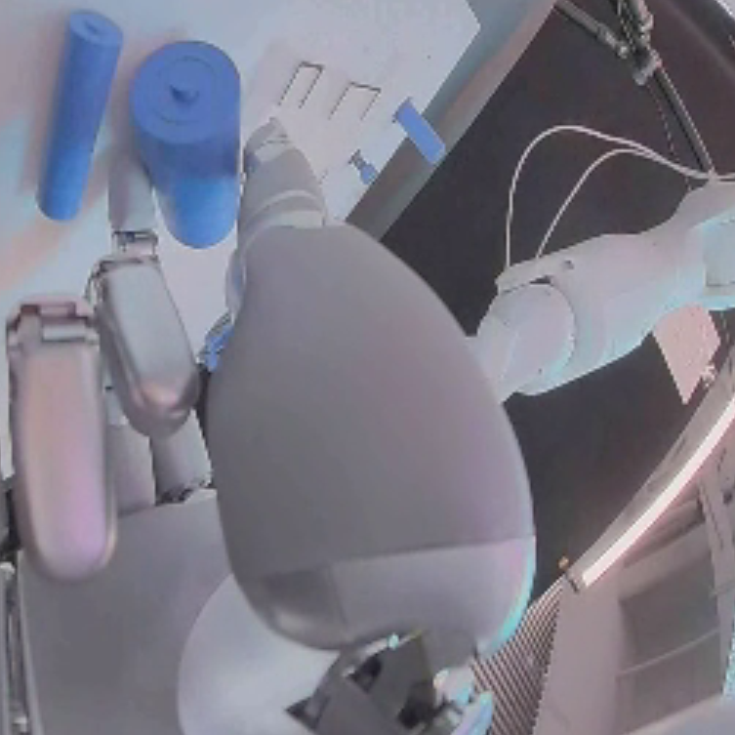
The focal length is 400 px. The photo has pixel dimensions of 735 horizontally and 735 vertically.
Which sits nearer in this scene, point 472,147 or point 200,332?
point 200,332

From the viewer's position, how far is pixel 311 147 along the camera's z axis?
0.179 meters

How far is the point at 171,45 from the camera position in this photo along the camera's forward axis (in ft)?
0.276

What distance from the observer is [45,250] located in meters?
0.102

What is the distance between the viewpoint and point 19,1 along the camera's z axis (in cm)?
4.2

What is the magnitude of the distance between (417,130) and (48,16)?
253mm

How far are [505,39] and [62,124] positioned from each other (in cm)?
52.7

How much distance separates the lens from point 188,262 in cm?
19.4

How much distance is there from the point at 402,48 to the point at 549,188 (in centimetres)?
62.1

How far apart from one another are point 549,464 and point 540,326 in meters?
0.816

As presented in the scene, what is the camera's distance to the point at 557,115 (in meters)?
0.677

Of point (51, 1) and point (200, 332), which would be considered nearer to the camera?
point (51, 1)

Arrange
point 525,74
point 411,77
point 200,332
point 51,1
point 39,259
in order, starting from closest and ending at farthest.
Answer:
point 51,1, point 39,259, point 411,77, point 200,332, point 525,74

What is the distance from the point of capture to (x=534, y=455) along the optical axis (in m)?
1.102

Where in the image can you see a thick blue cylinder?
(188, 136)

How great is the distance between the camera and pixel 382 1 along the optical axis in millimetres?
158

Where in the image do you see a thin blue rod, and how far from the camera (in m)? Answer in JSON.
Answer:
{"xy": [77, 109], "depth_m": 0.064}

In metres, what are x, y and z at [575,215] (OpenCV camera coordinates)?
(0.426, -0.212, 0.740)

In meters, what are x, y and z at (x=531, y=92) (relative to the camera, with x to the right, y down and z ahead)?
(0.343, -0.387, 0.675)
